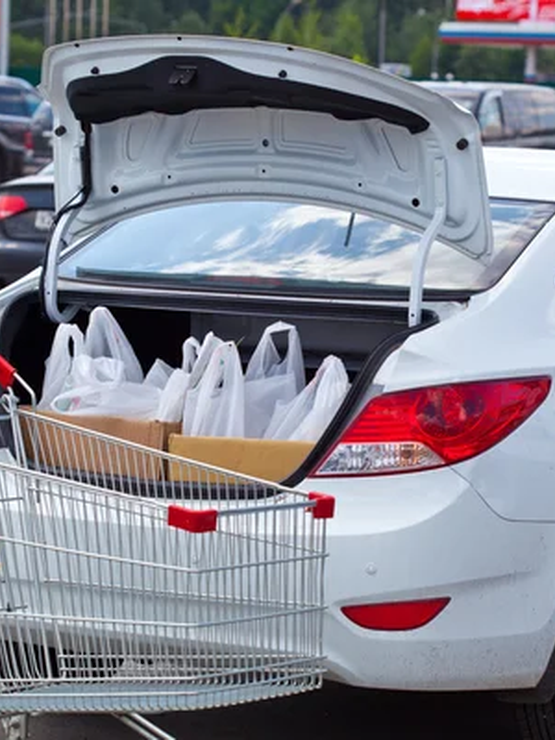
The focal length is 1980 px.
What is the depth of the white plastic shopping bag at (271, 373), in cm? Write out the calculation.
Edges: (267, 326), (265, 436)
Physical span ≈ 28.9 cm
Apparent span = sqrt((267 - 265)^2 + (436 - 326)^2) = 110 px
Depth = focal length * physical span / apparent span = 1980 * 28.9 / 110 = 520.2 cm
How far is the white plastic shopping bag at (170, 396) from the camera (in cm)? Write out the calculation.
Edges: (179, 369), (166, 422)
Physical span ≈ 14.1 cm
Apparent span = sqrt((179 - 166)^2 + (422 - 369)^2) = 55 px
Depth = focal length * physical span / apparent span = 1980 * 14.1 / 55 = 507.6 cm
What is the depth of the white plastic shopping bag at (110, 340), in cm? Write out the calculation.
Edges: (93, 309), (138, 382)
Physical span ≈ 23.7 cm
Apparent span = sqrt((138 - 93)^2 + (382 - 309)^2) = 86 px
Depth = focal length * physical span / apparent span = 1980 * 23.7 / 86 = 545.7 cm
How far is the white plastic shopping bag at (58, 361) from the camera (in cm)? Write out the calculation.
Edges: (74, 324), (47, 409)
Physical span ≈ 24.3 cm
Apparent span = sqrt((74 - 47)^2 + (409 - 324)^2) = 89 px
Depth = focal length * physical span / apparent span = 1980 * 24.3 / 89 = 540.6 cm
